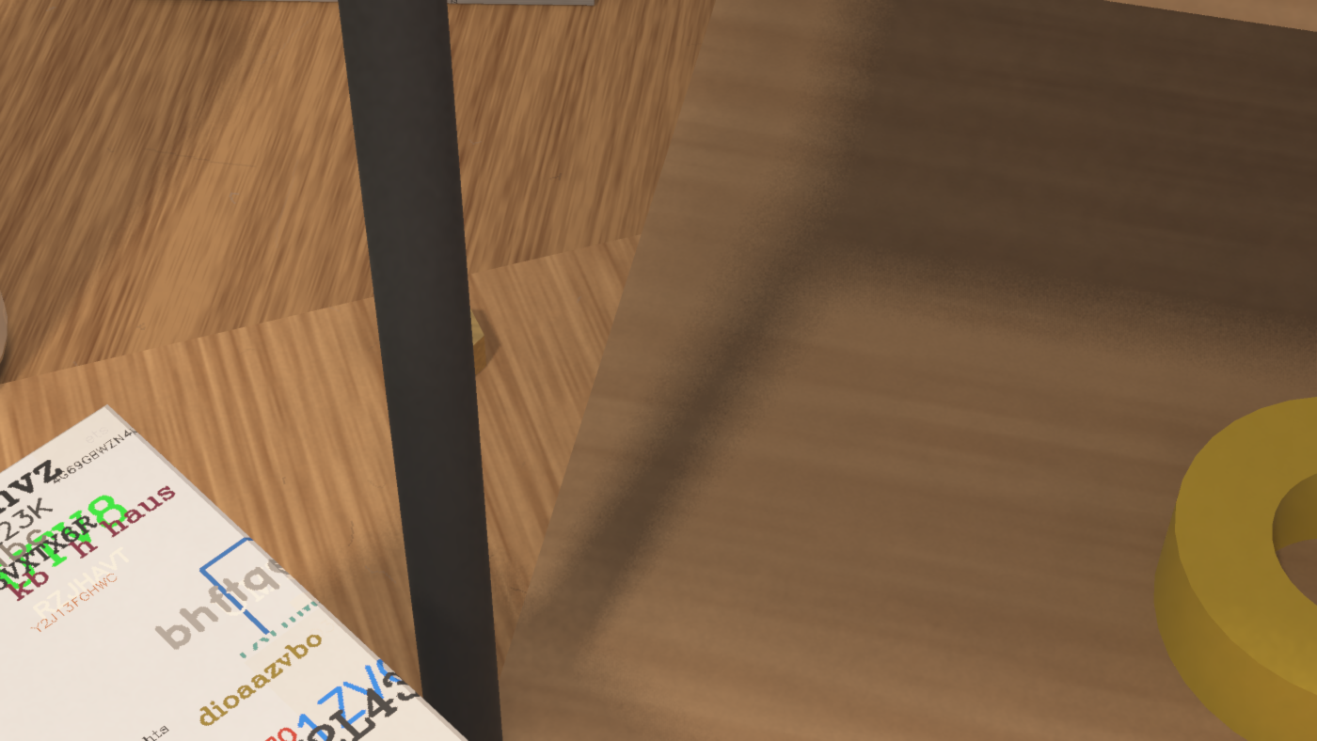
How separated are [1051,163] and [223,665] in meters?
0.238

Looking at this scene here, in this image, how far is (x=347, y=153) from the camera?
449 mm

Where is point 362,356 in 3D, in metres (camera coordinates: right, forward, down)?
(-0.054, 0.410, -0.002)

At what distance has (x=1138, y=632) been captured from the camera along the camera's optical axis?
36.6 cm

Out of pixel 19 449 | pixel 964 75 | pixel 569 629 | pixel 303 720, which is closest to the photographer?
pixel 303 720

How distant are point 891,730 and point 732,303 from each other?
0.308 feet

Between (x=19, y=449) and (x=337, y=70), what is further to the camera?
(x=337, y=70)

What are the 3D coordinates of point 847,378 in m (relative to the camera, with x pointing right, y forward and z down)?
(0.034, 0.401, 0.001)

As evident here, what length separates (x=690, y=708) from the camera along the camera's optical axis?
0.355 m

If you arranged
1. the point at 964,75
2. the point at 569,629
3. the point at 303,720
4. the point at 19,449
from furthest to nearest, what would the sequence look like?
the point at 964,75, the point at 19,449, the point at 569,629, the point at 303,720

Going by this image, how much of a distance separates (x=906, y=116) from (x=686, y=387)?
0.276ft

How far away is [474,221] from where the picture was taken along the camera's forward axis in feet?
1.432

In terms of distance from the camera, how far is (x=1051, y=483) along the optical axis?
0.386 m

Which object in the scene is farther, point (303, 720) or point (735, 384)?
point (735, 384)

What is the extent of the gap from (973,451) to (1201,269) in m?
0.064

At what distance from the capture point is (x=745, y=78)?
45.3cm

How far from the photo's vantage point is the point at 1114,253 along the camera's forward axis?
0.422 m

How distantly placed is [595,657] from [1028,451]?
8.6cm

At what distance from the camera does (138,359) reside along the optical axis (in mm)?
409

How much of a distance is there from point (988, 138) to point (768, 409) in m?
0.083

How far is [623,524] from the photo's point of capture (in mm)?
379

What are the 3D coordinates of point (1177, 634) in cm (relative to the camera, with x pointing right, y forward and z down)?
(8.2, 35.7, 4.2)
